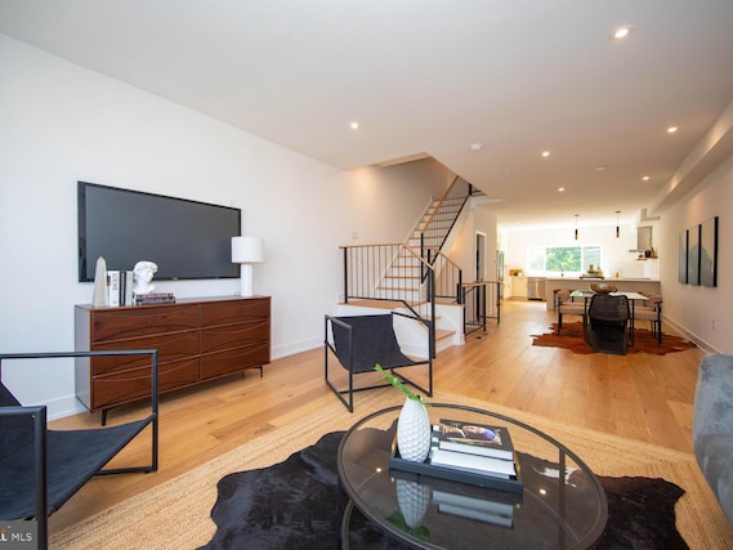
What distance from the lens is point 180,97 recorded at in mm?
3089

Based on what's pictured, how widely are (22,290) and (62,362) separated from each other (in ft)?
1.99

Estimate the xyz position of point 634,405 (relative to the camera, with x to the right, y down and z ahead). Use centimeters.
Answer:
(221, 107, 284)

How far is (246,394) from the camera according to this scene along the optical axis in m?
3.00

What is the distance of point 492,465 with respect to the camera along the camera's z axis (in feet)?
4.11

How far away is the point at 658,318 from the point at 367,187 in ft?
16.1

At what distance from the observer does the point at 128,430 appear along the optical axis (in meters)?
1.60

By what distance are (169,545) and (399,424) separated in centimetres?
107

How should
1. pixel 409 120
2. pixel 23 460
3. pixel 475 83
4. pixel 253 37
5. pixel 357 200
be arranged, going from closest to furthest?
1. pixel 23 460
2. pixel 253 37
3. pixel 475 83
4. pixel 409 120
5. pixel 357 200

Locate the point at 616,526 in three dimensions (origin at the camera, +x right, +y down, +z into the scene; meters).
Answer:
(1.09, 1.10, 1.50)

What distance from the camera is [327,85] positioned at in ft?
9.38

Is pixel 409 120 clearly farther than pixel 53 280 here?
Yes

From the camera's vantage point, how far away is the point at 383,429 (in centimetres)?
165

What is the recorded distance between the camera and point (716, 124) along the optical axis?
3486 mm

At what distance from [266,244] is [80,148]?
1.89 m

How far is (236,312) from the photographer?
317 cm

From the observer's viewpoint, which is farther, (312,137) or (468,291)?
(468,291)

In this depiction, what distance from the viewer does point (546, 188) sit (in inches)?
250

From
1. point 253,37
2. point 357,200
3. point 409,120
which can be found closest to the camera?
point 253,37

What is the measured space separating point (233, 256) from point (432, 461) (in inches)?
112

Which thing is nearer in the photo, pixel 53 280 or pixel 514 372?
pixel 53 280

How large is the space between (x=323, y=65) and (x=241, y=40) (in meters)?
0.59

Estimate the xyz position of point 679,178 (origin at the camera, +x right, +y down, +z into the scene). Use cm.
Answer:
(459, -142, 506)
